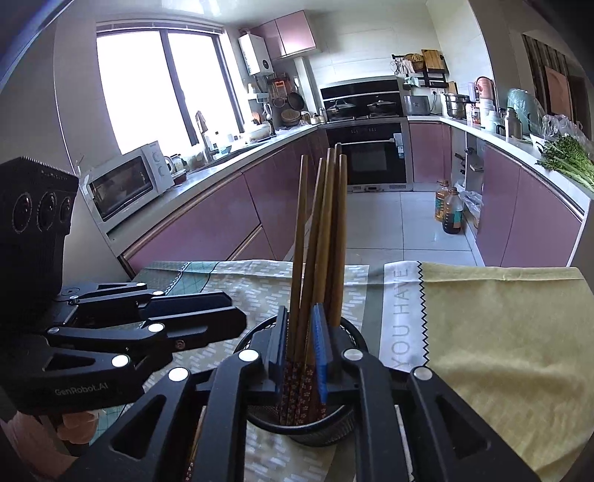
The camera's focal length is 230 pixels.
**How much further away from here is point [186, 96] than point [299, 275] (millimetres)?**
1213 mm

**i need the depth for point [242, 187]
Give it in millimetres.**
1089 mm

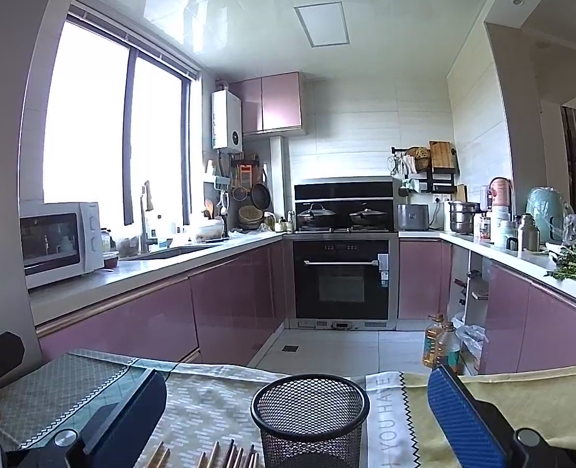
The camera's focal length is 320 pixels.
**How much further away from here is point [278, 108] than point [502, 105] (millimetres)?**
1270 mm

**i need the depth for point [468, 156]
Give it in millimetres.**
2270 mm

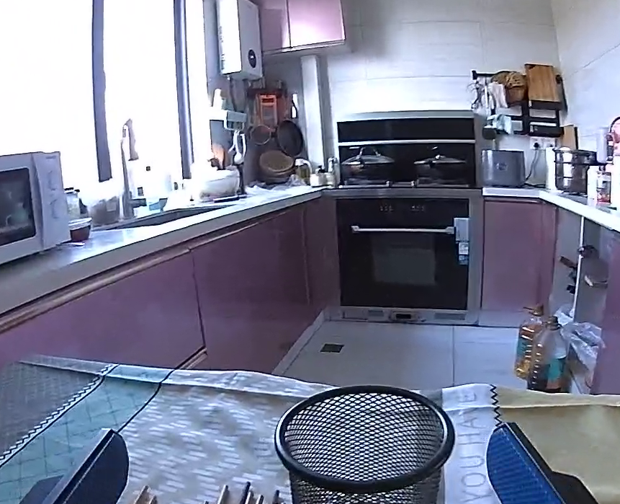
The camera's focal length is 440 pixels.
**How much further away from here is point [302, 157] than point [508, 298] (millimetres)?**
673 mm

**i need the depth for point [297, 414]
Give it in millimetres.**
222 mm

